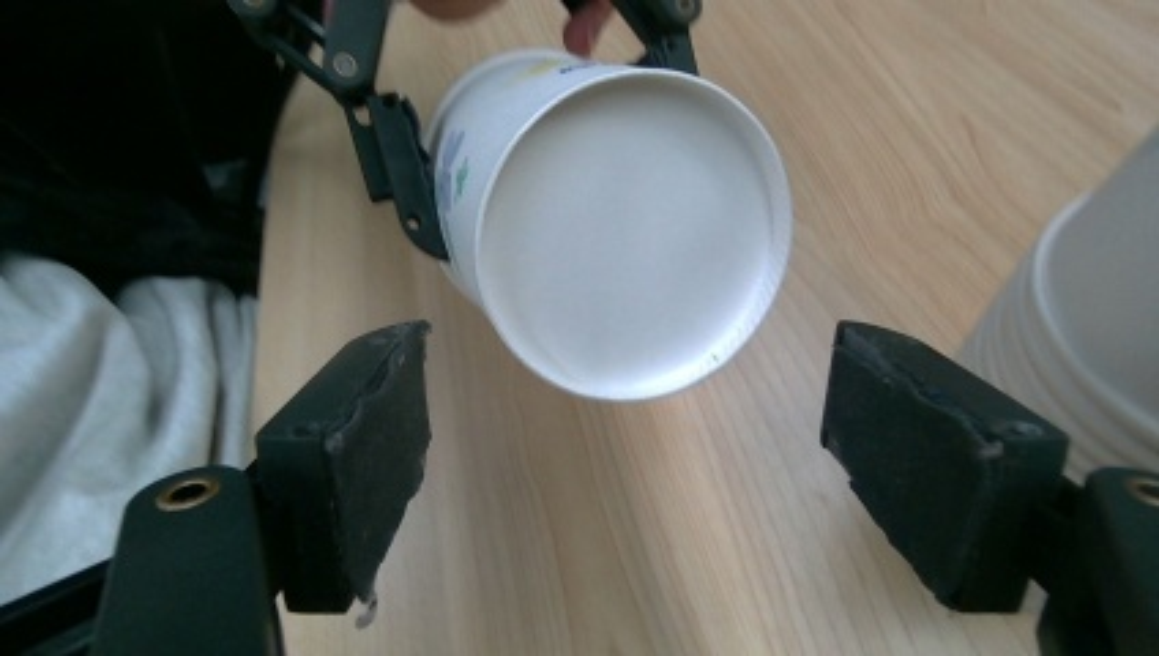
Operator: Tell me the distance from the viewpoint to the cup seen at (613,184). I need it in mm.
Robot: Somewhere near 118 millimetres.
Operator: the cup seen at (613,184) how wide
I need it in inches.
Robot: I'd estimate 3 inches.
